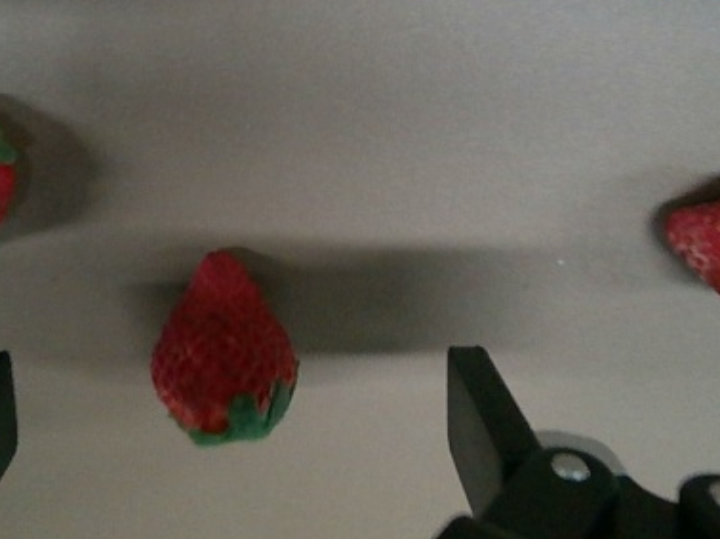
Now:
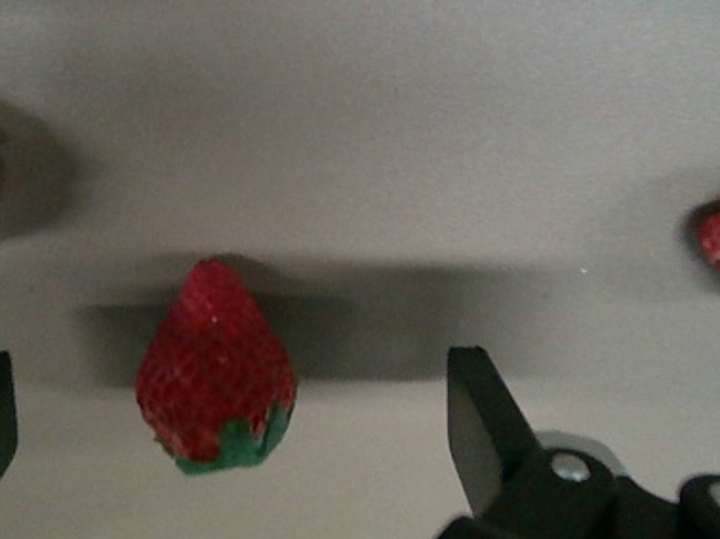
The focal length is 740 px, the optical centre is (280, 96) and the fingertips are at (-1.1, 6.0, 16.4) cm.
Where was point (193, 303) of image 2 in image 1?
[203, 291]
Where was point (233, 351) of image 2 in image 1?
[240, 333]
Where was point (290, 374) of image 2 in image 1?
[291, 355]
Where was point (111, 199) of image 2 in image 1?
[129, 194]
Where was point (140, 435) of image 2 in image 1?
[155, 408]
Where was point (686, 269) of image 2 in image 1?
[654, 259]
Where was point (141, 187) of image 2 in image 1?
[157, 184]
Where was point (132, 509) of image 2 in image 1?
[148, 477]
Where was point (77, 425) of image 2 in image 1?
[98, 398]
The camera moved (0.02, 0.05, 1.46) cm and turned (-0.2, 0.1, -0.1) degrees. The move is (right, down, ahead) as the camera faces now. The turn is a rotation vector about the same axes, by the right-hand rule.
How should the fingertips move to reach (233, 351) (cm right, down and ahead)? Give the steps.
Match in image 1: (240, 333)
Lens distortion: small
Corrected for the turn = (240, 333) rotated by (0.2, -0.1, 0.1) degrees = (238, 330)
Shift in y = 330 - 351 = -21 px
Pixels from centre = 330 - 96 = 234 px
Depth = (focal length * move down - pixels from centre * move ahead) / shift = (740 * 0.05 - 234 * 1.46) / (-21) = (37 - 341.64) / (-21) = -304.64 / (-21) = 14.5 cm
Right of the camera = (x - centre x) * depth / focal length = (233 - 280) * 14.5 / 740 = -0.9 cm
Down from the camera = (y - centre y) * depth / focal length = (351 - 96) * 14.5 / 740 = 5.0 cm
Offset = (right, down, depth) - fingertips = (-0.9, 5.0, 14.5) - (-1.1, 6.0, 16.4) = (0.2, -1.0, -1.9) cm
Between the fingers? maybe
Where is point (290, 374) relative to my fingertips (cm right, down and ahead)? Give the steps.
Match in image 1: (291, 355)
Lens distortion: small
Corrected for the turn = (291, 355) rotated by (0.2, -0.1, 0.1) degrees = (289, 352)
Shift in y = 352 - 374 = -22 px
Pixels from centre = 352 - 96 = 256 px
Depth = (focal length * move down - pixels from centre * move ahead) / shift = (740 * 0.05 - 256 * 1.46) / (-22) = (37 - 373.76) / (-22) = -336.76 / (-22) = 15.3 cm
Right of the camera = (x - centre x) * depth / focal length = (290 - 280) * 15.3 / 740 = 0.2 cm
Down from the camera = (y - centre y) * depth / focal length = (374 - 96) * 15.3 / 740 = 5.7 cm
Offset = (right, down, depth) - fingertips = (0.2, 5.7, 15.3) - (-1.1, 6.0, 16.4) = (1.3, -0.3, -1.1) cm
Between the fingers? yes
